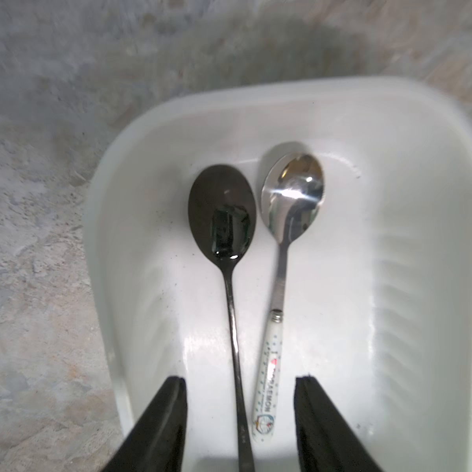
the spoon near 220,200 horizontal side vs hand: left
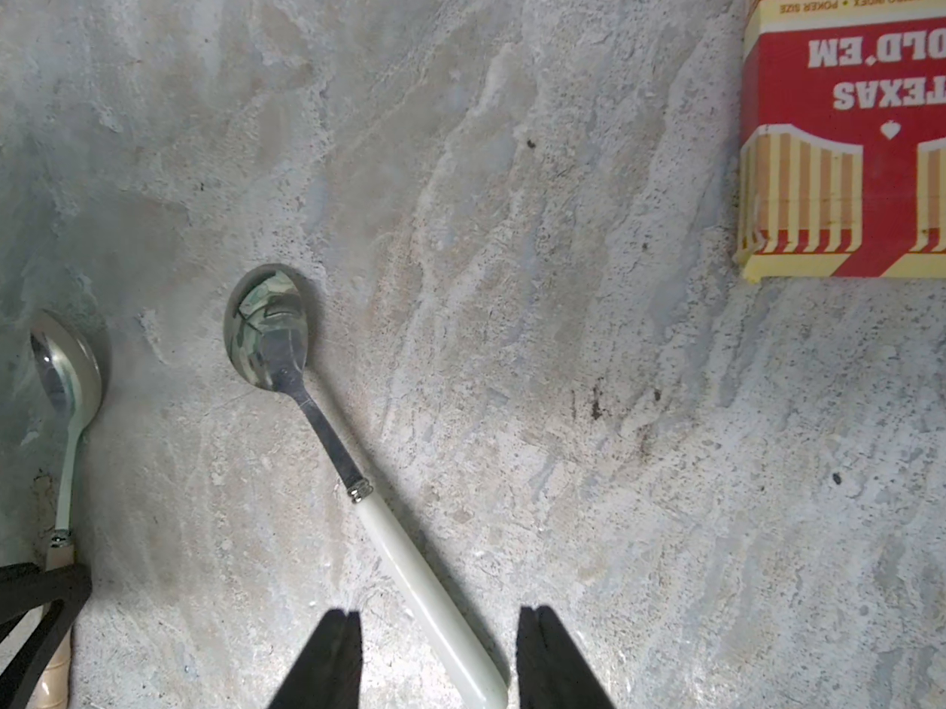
the spoon near 268,328 horizontal side vs hand: left
